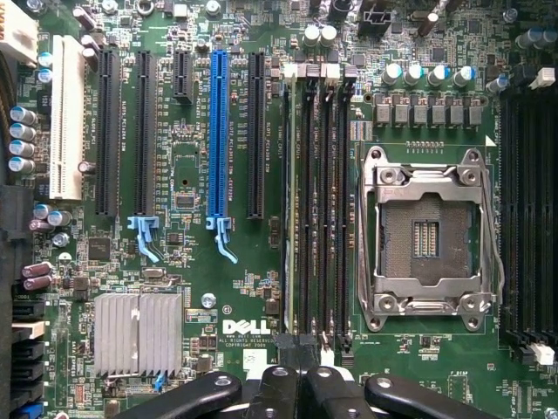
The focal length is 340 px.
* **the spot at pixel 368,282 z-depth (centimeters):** 19.1
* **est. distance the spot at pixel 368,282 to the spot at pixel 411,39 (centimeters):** 14.2
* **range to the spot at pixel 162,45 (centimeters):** 19.5
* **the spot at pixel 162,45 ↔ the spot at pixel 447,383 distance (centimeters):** 25.3
